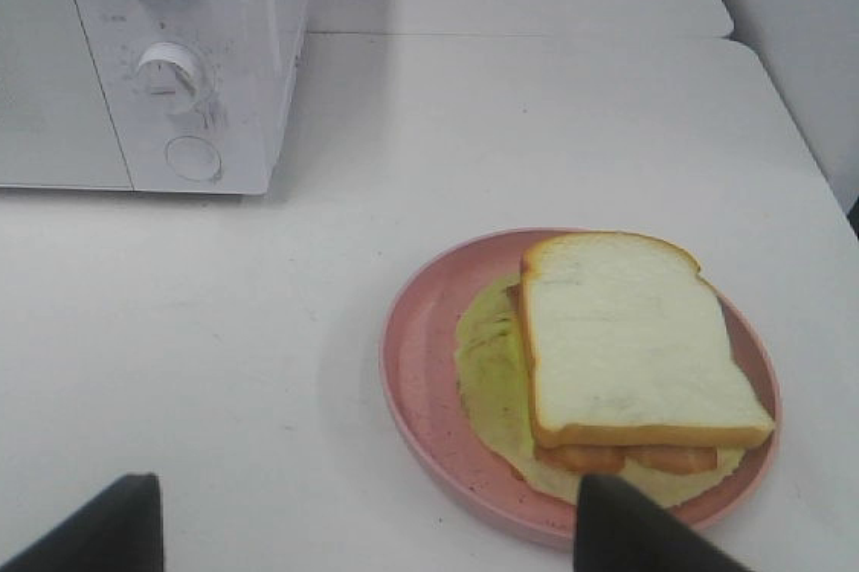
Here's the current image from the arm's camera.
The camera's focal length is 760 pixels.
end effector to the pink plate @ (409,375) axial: 300 mm
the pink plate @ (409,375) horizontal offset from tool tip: 29 mm right
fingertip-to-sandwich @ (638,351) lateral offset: 140 mm right
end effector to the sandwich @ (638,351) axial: 251 mm
